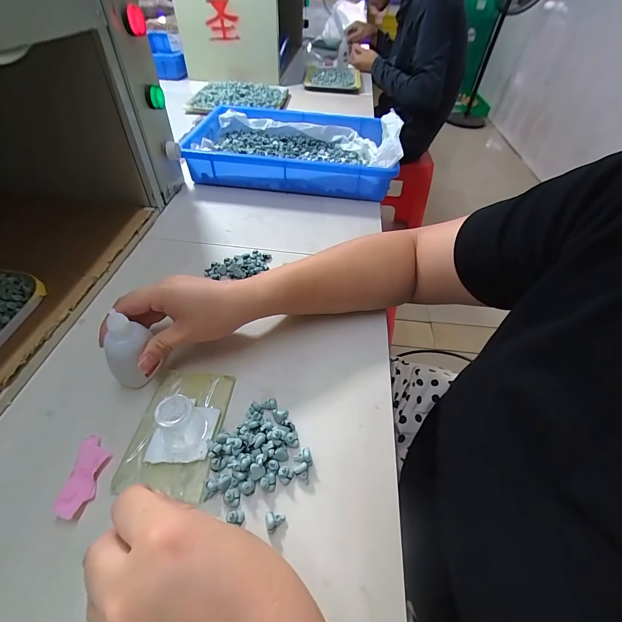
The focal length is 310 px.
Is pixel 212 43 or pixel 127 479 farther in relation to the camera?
pixel 212 43

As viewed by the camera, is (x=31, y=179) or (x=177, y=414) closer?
(x=177, y=414)

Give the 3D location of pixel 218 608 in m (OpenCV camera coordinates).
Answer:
(-0.037, 0.119, 0.126)

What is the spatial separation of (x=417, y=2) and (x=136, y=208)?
1.155 m

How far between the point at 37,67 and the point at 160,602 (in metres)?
0.548

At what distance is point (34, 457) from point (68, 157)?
41.2 cm

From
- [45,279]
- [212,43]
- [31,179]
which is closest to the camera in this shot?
[31,179]

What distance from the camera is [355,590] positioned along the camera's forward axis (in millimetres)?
207

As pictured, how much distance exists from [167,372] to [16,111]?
0.420 metres

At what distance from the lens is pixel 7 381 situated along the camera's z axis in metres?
0.276

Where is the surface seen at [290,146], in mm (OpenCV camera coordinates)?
(-44, -346, 661)

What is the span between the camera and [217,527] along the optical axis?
0.152 m

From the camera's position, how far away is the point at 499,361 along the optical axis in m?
0.265

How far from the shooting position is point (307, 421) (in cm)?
28.0

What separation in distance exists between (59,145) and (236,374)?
43.0 cm

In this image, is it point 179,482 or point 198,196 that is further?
point 198,196

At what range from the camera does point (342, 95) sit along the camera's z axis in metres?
1.013

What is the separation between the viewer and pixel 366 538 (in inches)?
8.96

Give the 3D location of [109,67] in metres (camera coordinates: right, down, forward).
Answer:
(-0.234, -0.283, 0.364)

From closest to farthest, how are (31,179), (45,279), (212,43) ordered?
(31,179)
(45,279)
(212,43)

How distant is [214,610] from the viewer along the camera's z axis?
0.125 m

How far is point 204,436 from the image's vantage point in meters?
0.258

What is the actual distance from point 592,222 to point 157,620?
0.309 meters
